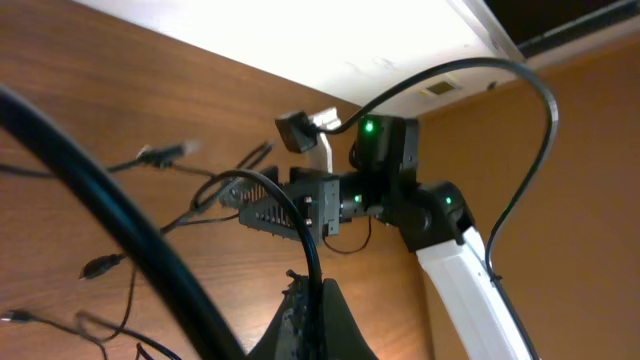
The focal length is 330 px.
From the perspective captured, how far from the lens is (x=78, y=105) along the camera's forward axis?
44.8cm

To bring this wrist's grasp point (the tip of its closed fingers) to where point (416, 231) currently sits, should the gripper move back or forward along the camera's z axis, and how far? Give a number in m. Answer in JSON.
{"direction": "forward", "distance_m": 0.248}

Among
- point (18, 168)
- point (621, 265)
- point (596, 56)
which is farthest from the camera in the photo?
point (596, 56)

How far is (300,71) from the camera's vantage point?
2.420ft

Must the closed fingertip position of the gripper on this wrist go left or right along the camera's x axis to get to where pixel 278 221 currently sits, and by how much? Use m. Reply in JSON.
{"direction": "left", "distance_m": 0.038}

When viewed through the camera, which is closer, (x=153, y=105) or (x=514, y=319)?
(x=514, y=319)

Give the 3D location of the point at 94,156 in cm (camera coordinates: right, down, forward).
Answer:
(-31.6, -3.3, 44.9)

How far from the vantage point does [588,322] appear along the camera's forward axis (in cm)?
74.6

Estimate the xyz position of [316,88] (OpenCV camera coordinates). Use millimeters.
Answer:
(-12, -234, 828)

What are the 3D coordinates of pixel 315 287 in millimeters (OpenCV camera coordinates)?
(-1, 28, 85)

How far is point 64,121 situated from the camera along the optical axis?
433 millimetres

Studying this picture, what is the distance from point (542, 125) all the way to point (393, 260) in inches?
20.95

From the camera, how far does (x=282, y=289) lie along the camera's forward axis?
2.066ft

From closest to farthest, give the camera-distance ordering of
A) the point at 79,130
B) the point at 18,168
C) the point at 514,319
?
the point at 514,319
the point at 18,168
the point at 79,130

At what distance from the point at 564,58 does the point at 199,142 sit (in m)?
0.90

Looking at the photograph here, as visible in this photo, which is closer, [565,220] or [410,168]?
[410,168]

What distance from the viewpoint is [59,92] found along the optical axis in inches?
17.12

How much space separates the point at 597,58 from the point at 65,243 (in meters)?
1.12

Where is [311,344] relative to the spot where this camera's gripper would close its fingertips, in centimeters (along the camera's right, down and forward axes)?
(-0.1, -0.2, -3.3)

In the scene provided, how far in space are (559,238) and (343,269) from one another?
0.54 meters

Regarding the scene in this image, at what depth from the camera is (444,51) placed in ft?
2.38

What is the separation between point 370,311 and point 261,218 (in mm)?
617

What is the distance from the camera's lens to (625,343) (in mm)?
705

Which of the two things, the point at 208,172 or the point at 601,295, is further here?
the point at 601,295

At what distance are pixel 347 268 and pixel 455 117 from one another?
57.6 centimetres

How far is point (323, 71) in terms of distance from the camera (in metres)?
0.75

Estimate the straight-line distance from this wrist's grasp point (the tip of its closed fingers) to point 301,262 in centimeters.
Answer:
60.4
